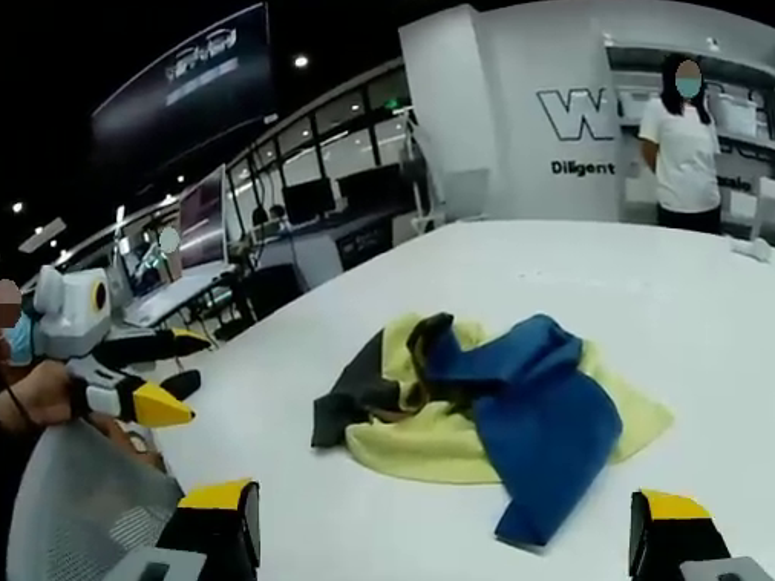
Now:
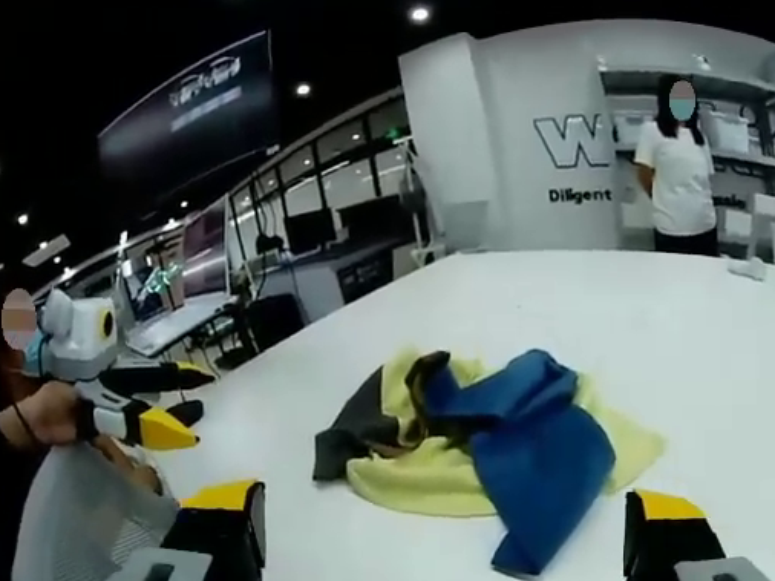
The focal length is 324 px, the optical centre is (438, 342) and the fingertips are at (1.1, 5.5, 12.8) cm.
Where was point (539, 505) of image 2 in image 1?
[544, 473]
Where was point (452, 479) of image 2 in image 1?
[455, 444]
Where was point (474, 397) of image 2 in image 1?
[477, 361]
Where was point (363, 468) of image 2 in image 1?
[363, 433]
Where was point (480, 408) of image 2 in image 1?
[483, 372]
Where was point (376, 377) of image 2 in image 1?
[376, 341]
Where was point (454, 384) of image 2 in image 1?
[456, 347]
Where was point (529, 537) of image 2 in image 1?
[534, 506]
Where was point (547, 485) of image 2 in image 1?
[552, 453]
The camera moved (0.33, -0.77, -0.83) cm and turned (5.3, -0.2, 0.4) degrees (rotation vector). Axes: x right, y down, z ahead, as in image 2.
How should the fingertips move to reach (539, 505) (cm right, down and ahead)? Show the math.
In image 1: (544, 473)
Lens distortion: too large to triangulate
Depth by eye ≈ 20.5 cm
Right of the camera ≈ 7.3 cm
Down from the camera ≈ 11.7 cm
From the fingertips = (right, down, depth) − fingertips = (7.3, 11.7, 20.5) − (1.1, 5.5, 12.8) = (6.2, 6.2, 7.7) cm
Between the fingers? no
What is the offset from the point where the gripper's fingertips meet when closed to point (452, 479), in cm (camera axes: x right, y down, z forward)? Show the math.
In image 1: (455, 444)
Lens distortion: small
Corrected for the turn = (455, 444) rotated by (-5.3, 0.2, -0.4) degrees = (458, 478)
Disparity in x = 458 − 452 = 6 px, too small to triangulate
Depth by eye ≈ 24.9 cm
Right of the camera ≈ 1.1 cm
Down from the camera ≈ 11.1 cm
From the fingertips = (right, down, depth) − fingertips = (1.1, 11.1, 24.9) − (1.1, 5.5, 12.8) = (0.0, 5.6, 12.1) cm
Between the fingers? no
